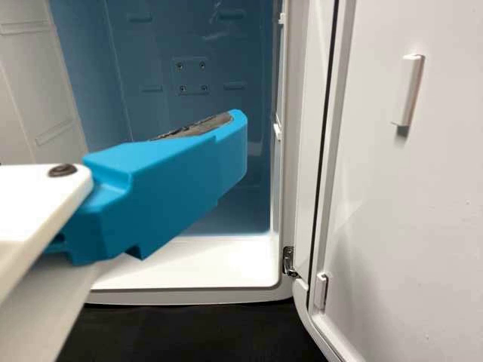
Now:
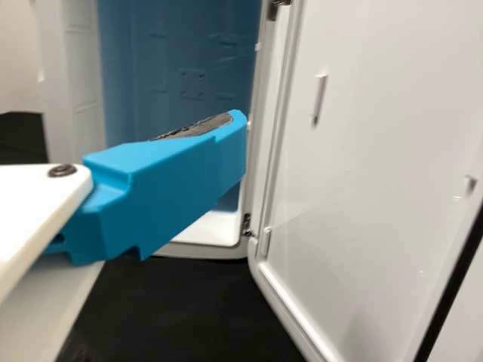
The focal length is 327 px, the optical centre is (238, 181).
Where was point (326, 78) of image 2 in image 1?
[423, 59]
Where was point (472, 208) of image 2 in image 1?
out of view
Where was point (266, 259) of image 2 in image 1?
[323, 312]
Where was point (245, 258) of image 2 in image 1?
[290, 300]
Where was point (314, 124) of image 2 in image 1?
[401, 136]
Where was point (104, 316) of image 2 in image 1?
out of view
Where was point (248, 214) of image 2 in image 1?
[289, 247]
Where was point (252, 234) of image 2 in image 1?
[299, 275]
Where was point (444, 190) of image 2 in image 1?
out of view
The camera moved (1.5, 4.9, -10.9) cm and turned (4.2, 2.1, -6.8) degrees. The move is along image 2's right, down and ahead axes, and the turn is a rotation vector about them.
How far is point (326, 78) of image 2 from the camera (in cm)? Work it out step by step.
In image 1: (423, 59)
Lens distortion: small
Corrected for the turn = (423, 59) rotated by (-4.2, -2.1, 6.8) degrees = (415, 109)
Parallax in x = 415 − 326 = 89 px
Pixels from centre = 415 − 238 = 177 px
Depth = (focal length × move right − pixels from centre × move ahead) / parallax = (327 × 1.5 − 177 × (-10.9)) / 89 = (490.5 − (-1929.3)) / 89 = 2419.8 / 89 = 27.2 cm
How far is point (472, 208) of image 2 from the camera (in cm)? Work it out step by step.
In image 1: out of view, so can't triangulate
Depth by eye ≈ 17.2 cm
